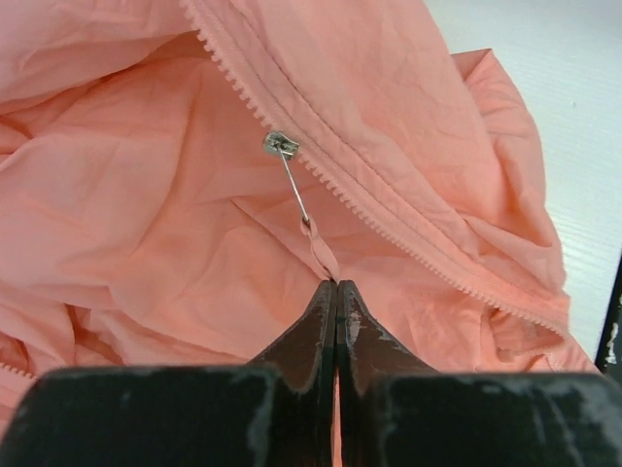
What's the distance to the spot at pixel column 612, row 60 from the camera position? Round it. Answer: about 10 inches
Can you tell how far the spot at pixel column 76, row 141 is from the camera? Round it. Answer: about 8 inches
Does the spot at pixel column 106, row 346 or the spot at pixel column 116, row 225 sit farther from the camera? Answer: the spot at pixel column 106, row 346
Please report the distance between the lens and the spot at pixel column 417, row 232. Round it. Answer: about 6 inches
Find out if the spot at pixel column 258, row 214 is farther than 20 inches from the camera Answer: no
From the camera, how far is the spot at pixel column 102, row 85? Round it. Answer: about 8 inches
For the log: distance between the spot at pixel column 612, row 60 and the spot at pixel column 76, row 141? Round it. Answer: about 12 inches
